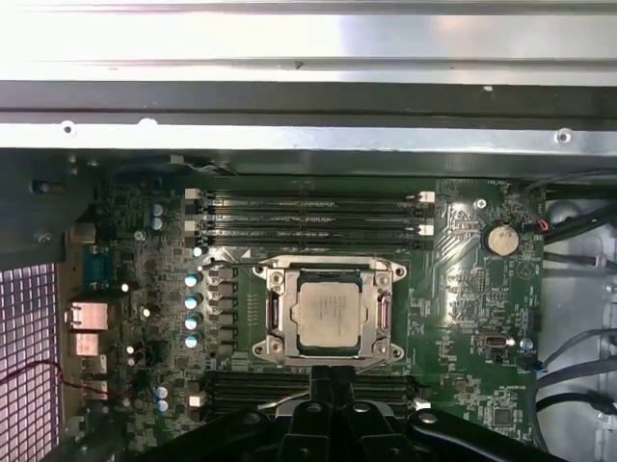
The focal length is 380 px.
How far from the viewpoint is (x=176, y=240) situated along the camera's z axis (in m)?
0.26

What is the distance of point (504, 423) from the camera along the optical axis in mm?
263

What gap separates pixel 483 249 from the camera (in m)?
0.26

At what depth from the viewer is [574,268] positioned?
27.1 centimetres

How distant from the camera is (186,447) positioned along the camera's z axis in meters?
0.10

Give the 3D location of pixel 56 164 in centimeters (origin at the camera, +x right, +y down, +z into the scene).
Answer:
(-12.0, -3.5, 18.2)

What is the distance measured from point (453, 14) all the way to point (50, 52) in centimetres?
29.3

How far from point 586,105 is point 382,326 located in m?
0.18

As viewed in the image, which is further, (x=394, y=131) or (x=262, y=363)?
(x=262, y=363)

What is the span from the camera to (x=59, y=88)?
106mm

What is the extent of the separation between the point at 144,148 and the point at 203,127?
1.8 centimetres

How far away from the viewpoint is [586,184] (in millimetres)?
266

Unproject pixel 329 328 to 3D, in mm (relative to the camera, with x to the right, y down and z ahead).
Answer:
(15, 61, 254)

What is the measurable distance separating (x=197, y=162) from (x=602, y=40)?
0.29m

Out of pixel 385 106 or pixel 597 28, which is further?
pixel 597 28

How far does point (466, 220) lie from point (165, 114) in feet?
0.69

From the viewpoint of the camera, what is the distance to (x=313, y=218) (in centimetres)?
25.7

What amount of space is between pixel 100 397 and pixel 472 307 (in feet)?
0.85

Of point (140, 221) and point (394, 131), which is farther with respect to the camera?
point (140, 221)

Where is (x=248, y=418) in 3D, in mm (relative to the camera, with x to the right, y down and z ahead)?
(-17, 52, 108)

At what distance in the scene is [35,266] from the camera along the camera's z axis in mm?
210
